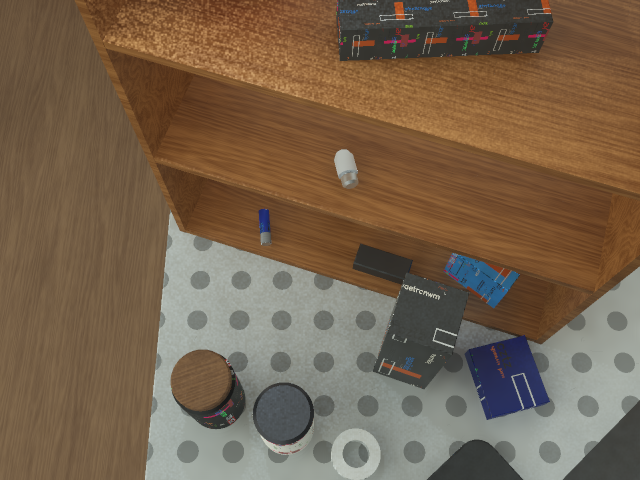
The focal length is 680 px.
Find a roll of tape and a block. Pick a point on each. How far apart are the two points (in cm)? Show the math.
Roll of tape: pixel (371, 450), depth ≈ 81.5 cm
Block: pixel (381, 264), depth ≈ 89.1 cm
Offset across the image ≈ 22.0 cm
Depth offset = 89.1 - 81.5 = 7.6 cm
Total distance = √(offset across the image² + depth offset²) = √(22.0² + 7.6²) = 23.3 cm
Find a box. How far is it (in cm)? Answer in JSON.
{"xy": [481, 278], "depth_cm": 85.0}
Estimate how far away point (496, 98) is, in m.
0.551
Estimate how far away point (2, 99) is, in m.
2.139
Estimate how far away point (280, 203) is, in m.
0.951
